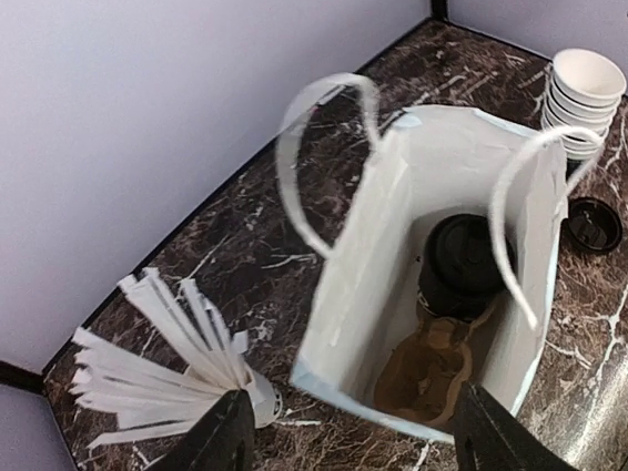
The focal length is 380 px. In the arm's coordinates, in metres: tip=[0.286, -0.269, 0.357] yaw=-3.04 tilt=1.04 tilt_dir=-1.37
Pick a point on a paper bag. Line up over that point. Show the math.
Paper bag: pixel (366, 260)
Spot straight below the gripper: (409, 429)
Error right in the image ~ -0.014 m
Error up in the image ~ 0.112 m
Image right, in the arm's axes = (cos(yaw), sin(yaw)) = (cos(-3.04), sin(-3.04)) = (-0.995, -0.101)
Image up, in the arm's axes = (-sin(yaw), cos(yaw)) = (0.101, -0.995)
Move = error right * image right + error up * image up = -0.014 * (-0.995, -0.101) + 0.112 * (0.101, -0.995) = (0.025, -0.110) m
New position = tip + move = (0.286, -0.269) + (0.025, -0.110) = (0.311, -0.379) m
Length of the move = sqrt(0.025**2 + (-0.110)**2) = 0.113 m
Lined up to begin with (within 0.02 m)? 0.113 >= 0.02, so no
